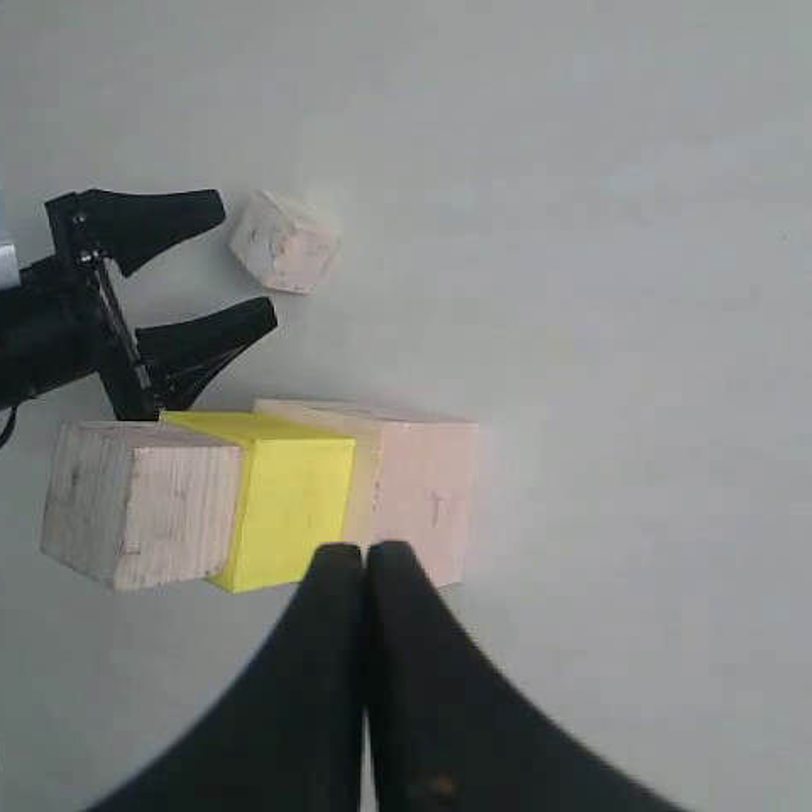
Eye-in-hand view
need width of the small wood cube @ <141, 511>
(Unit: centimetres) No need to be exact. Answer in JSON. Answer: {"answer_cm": 7}
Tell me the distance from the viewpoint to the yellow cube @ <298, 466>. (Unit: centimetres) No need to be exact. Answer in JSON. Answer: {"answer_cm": 35}
